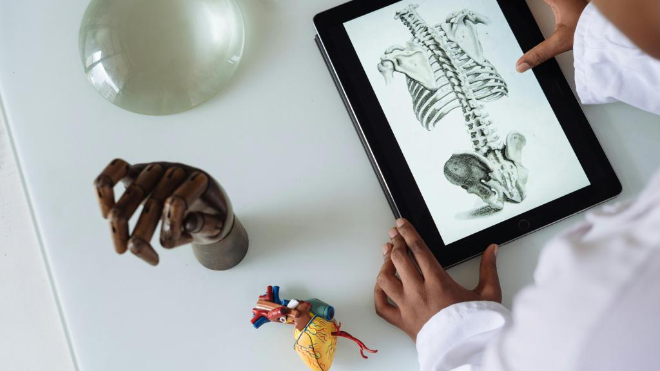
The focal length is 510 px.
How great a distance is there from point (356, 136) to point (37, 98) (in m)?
0.38

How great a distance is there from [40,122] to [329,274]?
1.25ft

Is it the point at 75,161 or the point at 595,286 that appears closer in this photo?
the point at 595,286

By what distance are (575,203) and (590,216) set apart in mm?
296

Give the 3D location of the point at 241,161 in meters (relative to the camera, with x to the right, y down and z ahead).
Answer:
(-0.10, -0.03, 0.59)

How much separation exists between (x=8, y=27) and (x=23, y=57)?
0.04 meters

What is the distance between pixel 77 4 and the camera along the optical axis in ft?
2.04

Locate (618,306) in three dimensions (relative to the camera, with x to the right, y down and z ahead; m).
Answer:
(0.15, 0.06, 0.27)

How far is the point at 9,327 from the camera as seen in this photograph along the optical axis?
76 cm

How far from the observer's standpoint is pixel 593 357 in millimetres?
280

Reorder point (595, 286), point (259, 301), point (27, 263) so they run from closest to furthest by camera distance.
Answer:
1. point (595, 286)
2. point (259, 301)
3. point (27, 263)

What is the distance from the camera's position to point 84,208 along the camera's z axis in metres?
0.58

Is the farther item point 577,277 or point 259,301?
point 259,301

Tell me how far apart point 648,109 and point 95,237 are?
655 mm

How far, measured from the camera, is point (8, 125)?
600 millimetres

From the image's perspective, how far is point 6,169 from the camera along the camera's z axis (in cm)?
79

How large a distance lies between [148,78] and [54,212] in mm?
189

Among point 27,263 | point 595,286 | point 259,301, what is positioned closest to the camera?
point 595,286

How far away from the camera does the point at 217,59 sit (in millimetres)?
579

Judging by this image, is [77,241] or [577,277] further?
[77,241]

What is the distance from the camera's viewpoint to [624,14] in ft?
1.82

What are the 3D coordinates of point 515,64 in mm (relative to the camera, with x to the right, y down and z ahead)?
(223, -146, 611)

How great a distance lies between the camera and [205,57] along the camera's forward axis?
57cm
